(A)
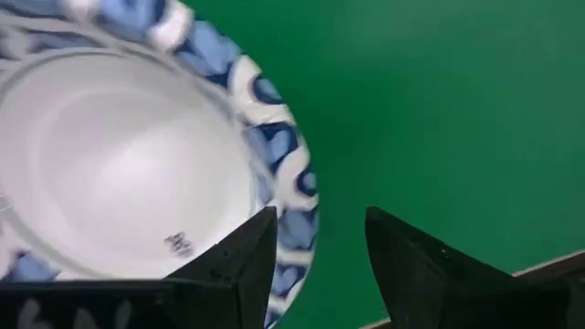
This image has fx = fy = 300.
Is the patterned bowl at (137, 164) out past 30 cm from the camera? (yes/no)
No.

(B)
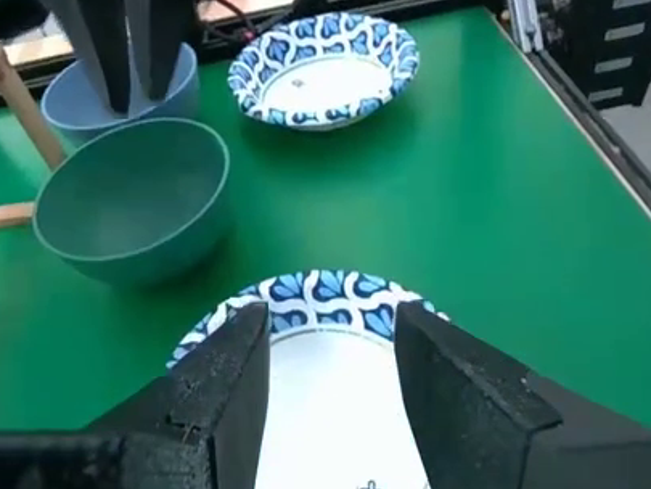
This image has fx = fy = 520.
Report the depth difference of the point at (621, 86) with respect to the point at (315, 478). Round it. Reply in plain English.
Compared with the point at (315, 478), the point at (621, 86) is farther from the lens by 43 cm.

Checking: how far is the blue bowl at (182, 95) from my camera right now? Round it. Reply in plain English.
From the lens, the blue bowl at (182, 95) is about 45 cm away.

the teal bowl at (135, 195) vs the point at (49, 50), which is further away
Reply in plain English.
Of the teal bowl at (135, 195) and the point at (49, 50), the more distant from the viewpoint is the point at (49, 50).

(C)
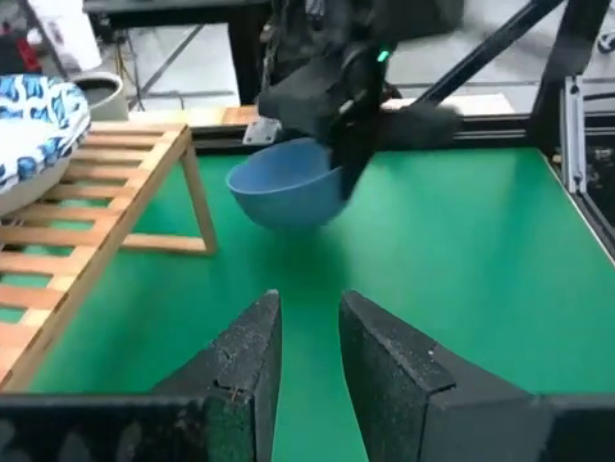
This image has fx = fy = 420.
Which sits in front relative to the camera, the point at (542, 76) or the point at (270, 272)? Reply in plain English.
In the comparison between the point at (542, 76) and the point at (270, 272), the closer to the camera is the point at (270, 272).

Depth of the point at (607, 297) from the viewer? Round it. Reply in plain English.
The distance from the camera to the point at (607, 297) is 43 cm.

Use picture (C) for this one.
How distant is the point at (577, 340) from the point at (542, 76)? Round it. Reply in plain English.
The point at (542, 76) and the point at (577, 340) are 38 cm apart.

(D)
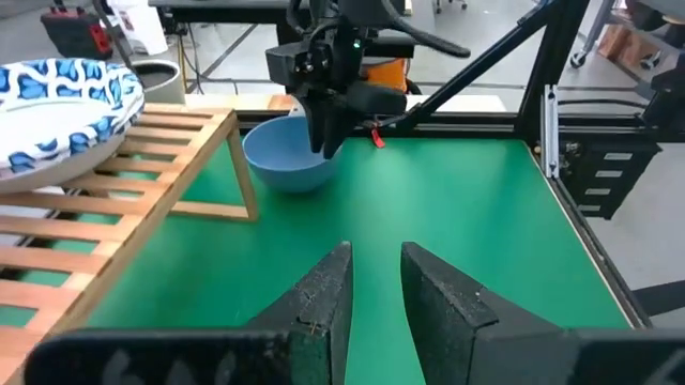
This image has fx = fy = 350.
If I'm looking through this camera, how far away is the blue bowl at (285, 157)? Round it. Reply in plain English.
The camera's distance to the blue bowl at (285, 157) comes out to 57 cm.

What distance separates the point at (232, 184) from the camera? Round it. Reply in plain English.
The camera is separated from the point at (232, 184) by 55 cm.

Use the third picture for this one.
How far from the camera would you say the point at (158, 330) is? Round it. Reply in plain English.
The z-distance from the camera to the point at (158, 330) is 42 cm.

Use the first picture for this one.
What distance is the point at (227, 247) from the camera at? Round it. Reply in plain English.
The point at (227, 247) sits 7 cm from the camera.

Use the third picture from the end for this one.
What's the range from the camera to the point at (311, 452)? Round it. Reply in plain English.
Seen from the camera, the point at (311, 452) lies at a depth of 30 cm.

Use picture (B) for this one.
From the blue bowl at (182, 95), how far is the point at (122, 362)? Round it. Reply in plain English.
distance from the blue bowl at (182, 95) to the point at (122, 362) is roughly 24 cm

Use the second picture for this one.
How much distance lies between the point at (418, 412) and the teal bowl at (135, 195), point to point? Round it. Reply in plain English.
Taking depth into account, the point at (418, 412) and the teal bowl at (135, 195) are 39 cm apart.

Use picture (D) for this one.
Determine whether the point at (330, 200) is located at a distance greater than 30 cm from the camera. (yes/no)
Yes.

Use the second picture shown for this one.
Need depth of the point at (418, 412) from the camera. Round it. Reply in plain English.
As far as I can tell, the point at (418, 412) is 9 cm from the camera.

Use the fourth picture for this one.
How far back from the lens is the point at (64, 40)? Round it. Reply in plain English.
The distance from the camera to the point at (64, 40) is 308 cm.

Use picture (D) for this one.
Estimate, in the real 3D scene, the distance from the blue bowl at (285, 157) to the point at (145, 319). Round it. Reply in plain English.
Measured point to point, the blue bowl at (285, 157) and the point at (145, 319) are 30 cm apart.

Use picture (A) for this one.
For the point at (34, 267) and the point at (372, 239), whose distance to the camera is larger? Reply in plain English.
Of the point at (34, 267) and the point at (372, 239), the one sitting further away is the point at (34, 267).

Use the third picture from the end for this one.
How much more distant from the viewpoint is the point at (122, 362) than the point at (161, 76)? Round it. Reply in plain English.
The range offset of the point at (122, 362) beyond the point at (161, 76) is 15 cm.

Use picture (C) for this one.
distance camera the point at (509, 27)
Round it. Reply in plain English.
From where the picture was taken, the point at (509, 27) is about 55 cm away.

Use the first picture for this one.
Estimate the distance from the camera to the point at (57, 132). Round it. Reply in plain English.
The depth of the point at (57, 132) is 15 cm.

